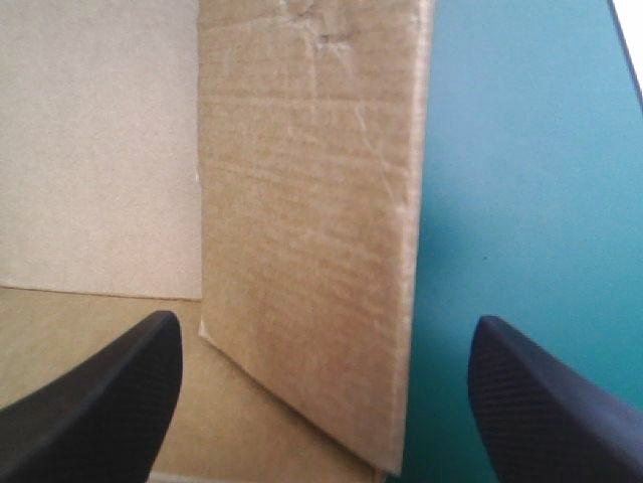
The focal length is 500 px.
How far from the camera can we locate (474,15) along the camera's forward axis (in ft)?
0.663

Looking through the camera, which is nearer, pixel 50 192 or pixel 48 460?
pixel 48 460

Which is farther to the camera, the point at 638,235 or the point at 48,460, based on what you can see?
the point at 638,235

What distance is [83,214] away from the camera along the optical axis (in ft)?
0.788

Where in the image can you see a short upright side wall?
[312,201]

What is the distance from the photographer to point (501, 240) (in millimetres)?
206

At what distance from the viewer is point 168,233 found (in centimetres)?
23.6

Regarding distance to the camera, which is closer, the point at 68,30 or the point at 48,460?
the point at 48,460

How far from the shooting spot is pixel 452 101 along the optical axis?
0.676 ft

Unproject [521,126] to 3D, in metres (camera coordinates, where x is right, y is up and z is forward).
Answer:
(0.082, 0.037, 0.203)

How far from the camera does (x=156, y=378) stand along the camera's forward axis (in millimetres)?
106

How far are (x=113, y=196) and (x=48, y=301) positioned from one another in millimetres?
57

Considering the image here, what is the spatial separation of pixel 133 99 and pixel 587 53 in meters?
0.194

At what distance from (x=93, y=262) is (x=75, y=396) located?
0.177 metres

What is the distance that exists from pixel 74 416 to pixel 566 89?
0.200m

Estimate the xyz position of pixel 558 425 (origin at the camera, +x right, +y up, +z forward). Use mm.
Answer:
(39, -34, 82)

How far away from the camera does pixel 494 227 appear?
0.206 metres

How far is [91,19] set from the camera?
22.6 centimetres
